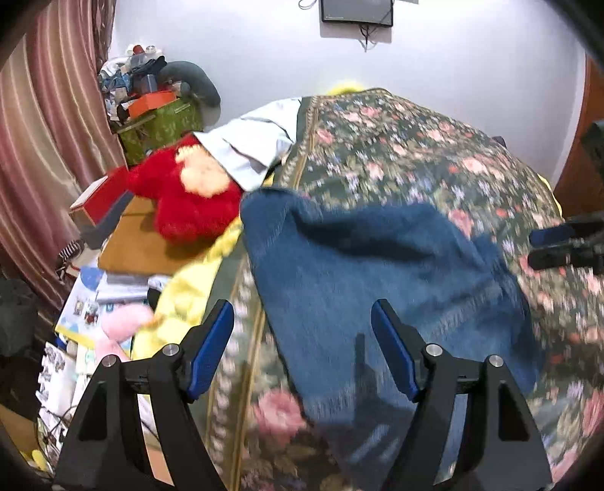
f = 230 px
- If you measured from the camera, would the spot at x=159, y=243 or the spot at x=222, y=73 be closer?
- It's the spot at x=159, y=243.
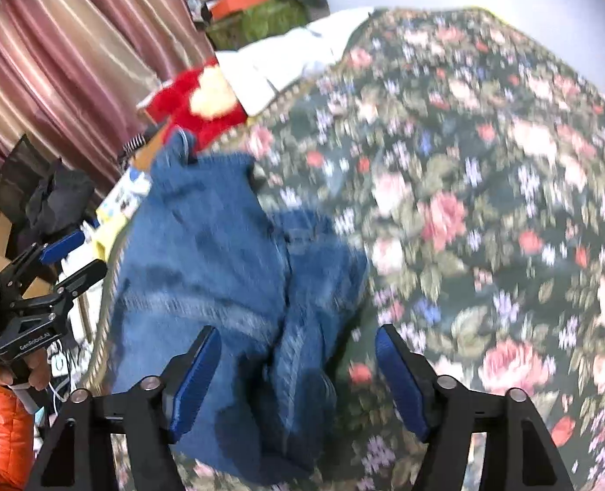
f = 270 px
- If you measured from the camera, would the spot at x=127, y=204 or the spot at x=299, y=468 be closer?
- It's the spot at x=299, y=468.
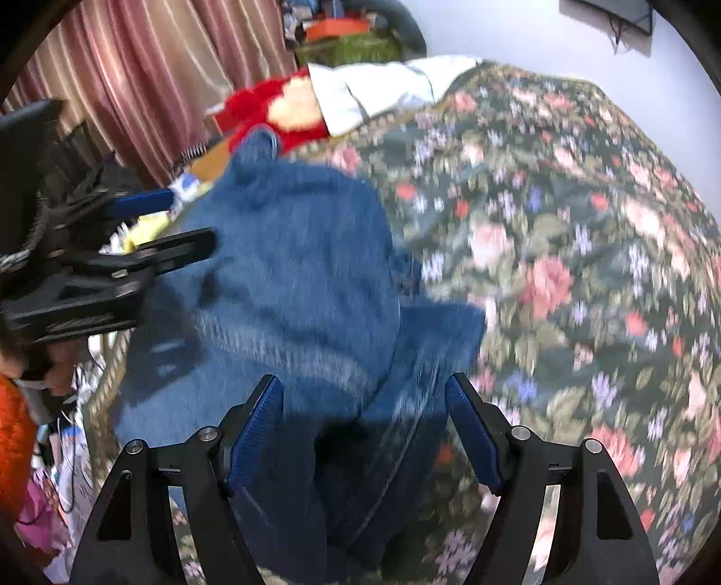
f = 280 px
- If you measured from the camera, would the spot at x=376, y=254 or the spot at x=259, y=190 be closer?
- It's the spot at x=376, y=254.
